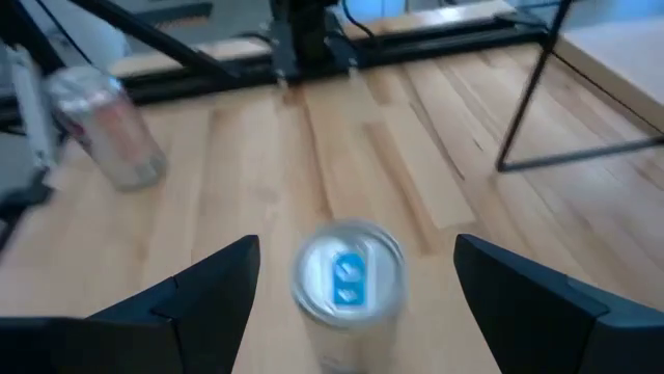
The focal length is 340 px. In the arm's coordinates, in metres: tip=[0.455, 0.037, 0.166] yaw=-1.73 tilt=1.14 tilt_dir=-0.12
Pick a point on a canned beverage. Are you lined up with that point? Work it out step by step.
Canned beverage: at (349, 279)
Spot straight below the gripper: (364, 305)
Offset right in the image ≈ -0.006 m
Offset up in the image ≈ 0.012 m
Image right, in the arm's axes = (cos(yaw), sin(yaw)) = (cos(-1.73), sin(-1.73)) = (-0.159, -0.987)
Image up, in the arm's axes = (-sin(yaw), cos(yaw)) = (0.987, -0.159)
Move = offset right * image right + offset up * image up = -0.006 * (-0.159, -0.987) + 0.012 * (0.987, -0.159) = (0.013, 0.004) m
New position = tip + move = (0.455, 0.037) + (0.013, 0.004) = (0.468, 0.041) m
Distance to move = sqrt(0.013^2 + 0.004^2) = 0.014 m
Lined up (within 0.02 m)? 0.014 < 0.02, so yes
